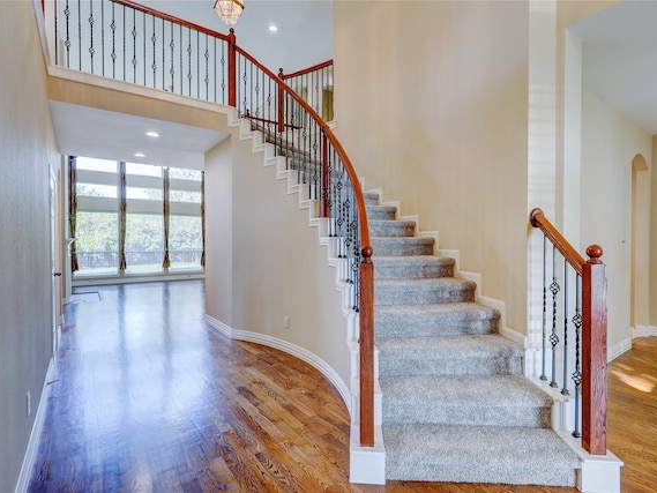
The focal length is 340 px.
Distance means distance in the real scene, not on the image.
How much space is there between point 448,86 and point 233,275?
3.43 metres

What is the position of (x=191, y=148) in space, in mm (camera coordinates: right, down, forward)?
(-2134, -1525, 5266)

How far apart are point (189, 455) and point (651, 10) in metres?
4.12

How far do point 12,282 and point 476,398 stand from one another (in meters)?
2.77

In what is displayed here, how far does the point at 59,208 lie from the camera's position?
5313 mm

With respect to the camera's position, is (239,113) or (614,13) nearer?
(614,13)

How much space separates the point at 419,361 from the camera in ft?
8.15

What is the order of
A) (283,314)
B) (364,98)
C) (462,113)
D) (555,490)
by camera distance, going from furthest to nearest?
1. (364,98)
2. (283,314)
3. (462,113)
4. (555,490)

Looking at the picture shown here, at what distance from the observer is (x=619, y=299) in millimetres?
3985

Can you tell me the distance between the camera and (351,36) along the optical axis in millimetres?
4906

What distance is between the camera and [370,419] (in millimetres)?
1948

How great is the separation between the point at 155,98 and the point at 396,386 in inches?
162

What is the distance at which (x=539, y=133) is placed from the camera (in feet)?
8.40

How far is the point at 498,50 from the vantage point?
282 centimetres

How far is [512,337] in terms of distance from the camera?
8.78ft

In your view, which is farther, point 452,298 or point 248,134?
point 248,134

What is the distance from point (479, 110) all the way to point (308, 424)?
2.98 metres

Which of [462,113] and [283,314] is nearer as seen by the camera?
[462,113]

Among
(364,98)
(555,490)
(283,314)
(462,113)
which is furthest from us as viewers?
(364,98)

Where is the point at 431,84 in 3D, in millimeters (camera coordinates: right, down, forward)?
(1102, -1731, 3623)

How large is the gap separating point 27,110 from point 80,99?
5.51ft

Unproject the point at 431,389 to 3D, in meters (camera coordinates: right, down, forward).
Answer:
(0.69, 0.96, 2.28)

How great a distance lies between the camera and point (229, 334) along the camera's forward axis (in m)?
4.65
